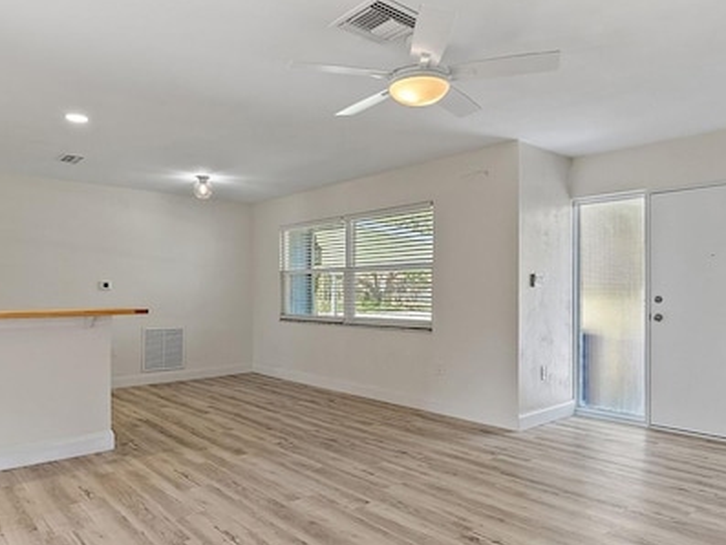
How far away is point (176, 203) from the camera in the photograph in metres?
6.99

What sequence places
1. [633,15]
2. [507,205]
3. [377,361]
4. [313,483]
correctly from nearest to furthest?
[633,15] < [313,483] < [507,205] < [377,361]

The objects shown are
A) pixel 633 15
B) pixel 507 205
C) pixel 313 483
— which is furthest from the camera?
pixel 507 205

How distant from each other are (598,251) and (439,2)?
3.55 meters

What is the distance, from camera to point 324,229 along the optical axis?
670cm

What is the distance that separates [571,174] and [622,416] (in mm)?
2312

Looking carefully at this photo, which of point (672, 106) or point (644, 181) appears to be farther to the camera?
point (644, 181)

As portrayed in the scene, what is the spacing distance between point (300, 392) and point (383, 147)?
3.00 meters

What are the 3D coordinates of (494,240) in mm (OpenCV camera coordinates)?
(1170, -277, 4847)

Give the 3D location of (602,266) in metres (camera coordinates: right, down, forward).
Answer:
(2.27, -0.05, 5.16)

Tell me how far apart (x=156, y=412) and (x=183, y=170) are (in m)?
2.49

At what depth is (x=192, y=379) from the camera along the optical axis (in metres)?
6.97

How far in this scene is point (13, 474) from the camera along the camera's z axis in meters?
3.41

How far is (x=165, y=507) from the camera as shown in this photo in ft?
9.53

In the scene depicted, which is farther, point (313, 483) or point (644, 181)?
point (644, 181)

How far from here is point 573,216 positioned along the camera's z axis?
533 centimetres

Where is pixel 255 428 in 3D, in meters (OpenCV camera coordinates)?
(-0.94, 1.36, 4.60)

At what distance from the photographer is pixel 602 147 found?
4894 mm

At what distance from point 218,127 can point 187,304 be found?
11.4ft

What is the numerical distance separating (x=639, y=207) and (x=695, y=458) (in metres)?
2.17

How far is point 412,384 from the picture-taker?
5484mm

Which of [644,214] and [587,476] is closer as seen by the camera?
[587,476]

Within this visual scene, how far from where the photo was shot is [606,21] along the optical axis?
101 inches
